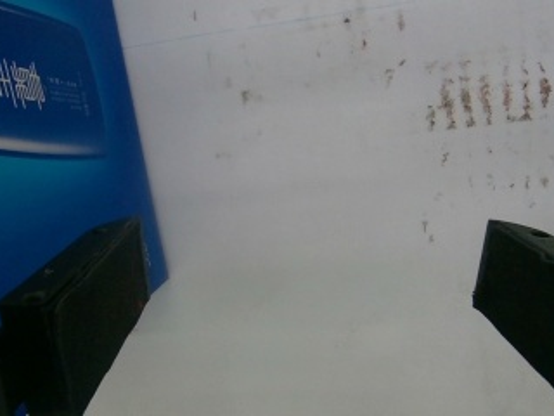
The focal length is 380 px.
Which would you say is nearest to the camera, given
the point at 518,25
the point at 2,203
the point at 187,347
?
the point at 2,203

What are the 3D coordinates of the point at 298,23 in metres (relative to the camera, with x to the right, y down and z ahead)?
(0.013, -0.113, 0.230)

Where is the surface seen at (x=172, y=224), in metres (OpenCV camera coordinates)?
(-0.074, 0.012, 0.264)

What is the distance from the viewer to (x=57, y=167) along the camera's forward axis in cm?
16.7

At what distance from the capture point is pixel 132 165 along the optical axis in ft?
0.778

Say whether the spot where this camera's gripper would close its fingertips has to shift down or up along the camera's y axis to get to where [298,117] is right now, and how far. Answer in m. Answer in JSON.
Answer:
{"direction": "up", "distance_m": 0.065}

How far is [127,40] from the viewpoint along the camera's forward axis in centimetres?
24.0

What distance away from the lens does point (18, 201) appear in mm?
142

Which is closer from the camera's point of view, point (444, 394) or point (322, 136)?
point (322, 136)

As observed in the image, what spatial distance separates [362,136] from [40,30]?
181mm

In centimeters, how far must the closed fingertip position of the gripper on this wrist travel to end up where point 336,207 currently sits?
14.2

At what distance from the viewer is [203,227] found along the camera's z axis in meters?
0.263

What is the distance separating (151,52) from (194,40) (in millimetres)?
30

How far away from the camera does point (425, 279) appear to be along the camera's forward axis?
25.6 centimetres

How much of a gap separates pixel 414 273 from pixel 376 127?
0.333ft

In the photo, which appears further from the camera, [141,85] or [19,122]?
[141,85]

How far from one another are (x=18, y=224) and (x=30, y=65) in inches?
2.71

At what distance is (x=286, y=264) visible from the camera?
26.3 centimetres

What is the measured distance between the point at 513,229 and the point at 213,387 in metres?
0.264

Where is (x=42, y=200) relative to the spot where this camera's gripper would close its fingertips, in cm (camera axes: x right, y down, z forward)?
(-10.8, -1.0, 4.3)

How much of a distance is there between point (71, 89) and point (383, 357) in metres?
0.260

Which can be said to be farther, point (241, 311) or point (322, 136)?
point (241, 311)

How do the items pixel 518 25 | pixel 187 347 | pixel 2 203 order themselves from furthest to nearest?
pixel 187 347, pixel 518 25, pixel 2 203

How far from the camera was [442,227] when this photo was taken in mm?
248

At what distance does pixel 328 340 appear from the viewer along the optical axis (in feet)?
0.893

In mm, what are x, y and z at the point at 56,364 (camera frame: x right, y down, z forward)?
(-37, 26, 61)

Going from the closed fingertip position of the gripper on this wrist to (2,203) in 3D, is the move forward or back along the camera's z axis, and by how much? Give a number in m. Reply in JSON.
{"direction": "forward", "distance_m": 0.022}
